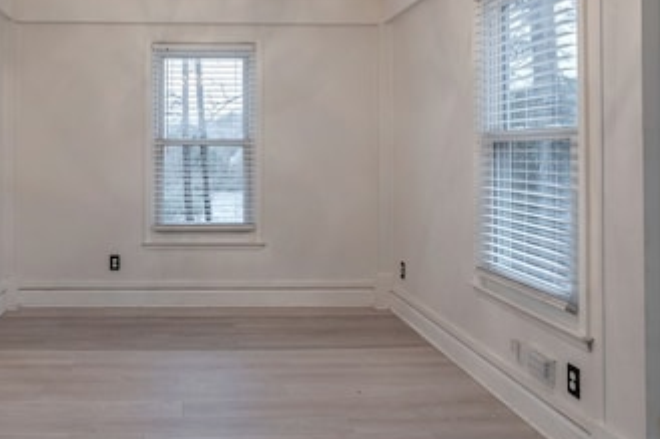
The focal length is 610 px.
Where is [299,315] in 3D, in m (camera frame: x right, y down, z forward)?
(-0.26, 0.73, 4.93)

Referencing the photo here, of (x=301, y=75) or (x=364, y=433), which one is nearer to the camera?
(x=364, y=433)

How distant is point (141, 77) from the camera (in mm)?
4672

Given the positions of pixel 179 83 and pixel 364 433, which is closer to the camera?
pixel 364 433

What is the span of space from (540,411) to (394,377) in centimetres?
82

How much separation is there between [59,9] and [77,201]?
1.55 m

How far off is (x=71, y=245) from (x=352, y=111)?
2.53 metres

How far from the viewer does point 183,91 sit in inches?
190

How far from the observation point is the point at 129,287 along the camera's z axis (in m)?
4.87

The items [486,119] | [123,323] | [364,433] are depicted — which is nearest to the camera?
[364,433]

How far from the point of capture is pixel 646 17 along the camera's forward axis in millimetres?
2222

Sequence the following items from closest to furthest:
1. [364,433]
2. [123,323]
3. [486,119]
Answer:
1. [364,433]
2. [486,119]
3. [123,323]

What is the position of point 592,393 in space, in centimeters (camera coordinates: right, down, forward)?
(99, 66, 276)

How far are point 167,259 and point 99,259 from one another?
549 millimetres

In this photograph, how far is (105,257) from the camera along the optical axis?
15.7 ft

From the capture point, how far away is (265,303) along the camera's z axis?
5117 mm

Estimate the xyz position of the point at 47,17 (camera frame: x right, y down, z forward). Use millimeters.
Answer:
(-2228, -1592, 4403)

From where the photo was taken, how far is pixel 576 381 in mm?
2867

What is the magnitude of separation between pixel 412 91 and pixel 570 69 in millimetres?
1833

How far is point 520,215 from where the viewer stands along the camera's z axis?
3.32 meters

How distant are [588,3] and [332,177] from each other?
2.80m

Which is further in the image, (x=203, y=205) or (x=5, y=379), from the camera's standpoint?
(x=203, y=205)

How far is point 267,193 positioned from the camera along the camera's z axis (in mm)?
5052
